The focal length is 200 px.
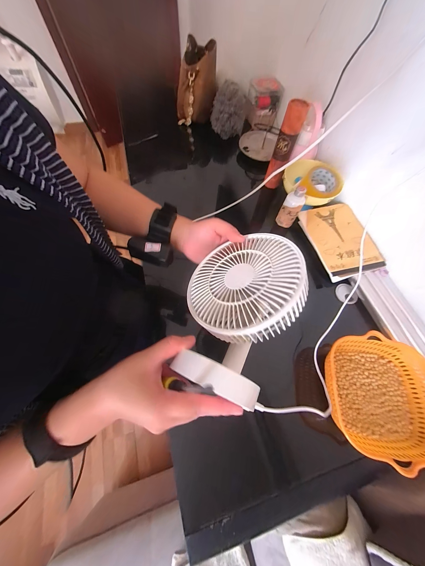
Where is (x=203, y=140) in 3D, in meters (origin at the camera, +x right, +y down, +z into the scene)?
(-0.039, -0.633, 0.884)

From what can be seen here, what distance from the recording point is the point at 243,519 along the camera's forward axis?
1.111ft

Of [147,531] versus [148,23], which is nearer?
[147,531]

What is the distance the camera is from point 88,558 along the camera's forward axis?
531mm

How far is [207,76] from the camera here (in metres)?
0.736

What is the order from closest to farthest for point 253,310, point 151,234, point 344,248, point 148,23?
point 253,310 < point 151,234 < point 344,248 < point 148,23

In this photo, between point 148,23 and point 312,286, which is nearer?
point 312,286

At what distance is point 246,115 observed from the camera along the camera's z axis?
2.823ft

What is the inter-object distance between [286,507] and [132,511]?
0.555 meters

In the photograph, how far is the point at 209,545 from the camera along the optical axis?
0.322 metres

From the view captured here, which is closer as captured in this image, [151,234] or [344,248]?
[151,234]

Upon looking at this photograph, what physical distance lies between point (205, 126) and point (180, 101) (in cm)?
12.8

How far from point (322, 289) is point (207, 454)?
0.500 meters

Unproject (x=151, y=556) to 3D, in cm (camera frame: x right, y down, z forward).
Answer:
(-16.1, 72.0, 52.4)

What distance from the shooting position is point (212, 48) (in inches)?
29.55

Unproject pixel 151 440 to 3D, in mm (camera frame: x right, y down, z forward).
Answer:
(-283, 728, 919)

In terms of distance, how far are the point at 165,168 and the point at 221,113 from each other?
1.433 ft

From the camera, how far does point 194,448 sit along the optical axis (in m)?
0.435

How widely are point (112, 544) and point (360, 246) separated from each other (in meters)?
1.050

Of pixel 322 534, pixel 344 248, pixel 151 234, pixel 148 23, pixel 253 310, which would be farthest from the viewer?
pixel 148 23

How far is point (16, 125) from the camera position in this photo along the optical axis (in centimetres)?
16.2

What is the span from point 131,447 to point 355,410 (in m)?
0.987

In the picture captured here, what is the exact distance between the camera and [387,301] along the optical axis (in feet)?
1.696
